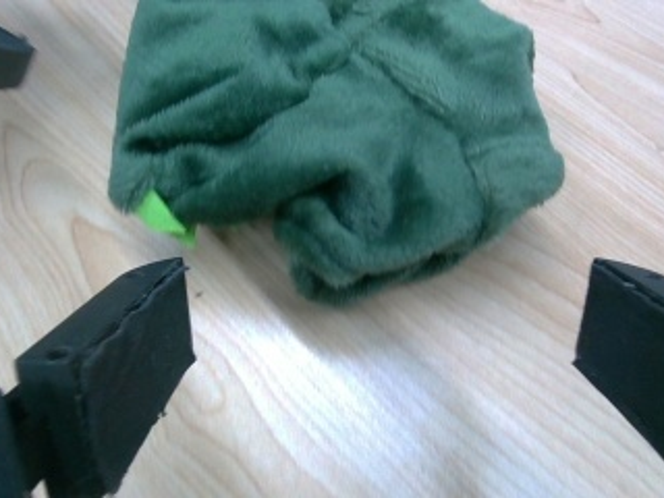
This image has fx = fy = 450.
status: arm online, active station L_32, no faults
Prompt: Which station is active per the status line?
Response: Station L_32

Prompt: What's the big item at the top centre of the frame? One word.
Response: Cloth

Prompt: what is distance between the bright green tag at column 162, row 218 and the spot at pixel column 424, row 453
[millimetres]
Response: In the real scene, the bright green tag at column 162, row 218 and the spot at pixel column 424, row 453 are separated by 110 mm, point to point.

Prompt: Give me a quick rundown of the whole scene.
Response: A crumpled, fuzzy dark green cloth with a bright green tag lies on a light wood-grain surface. Black gripper fingers show at the left and right edges, with another dark object partly visible at the upper left.

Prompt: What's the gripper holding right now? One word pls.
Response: Nothing

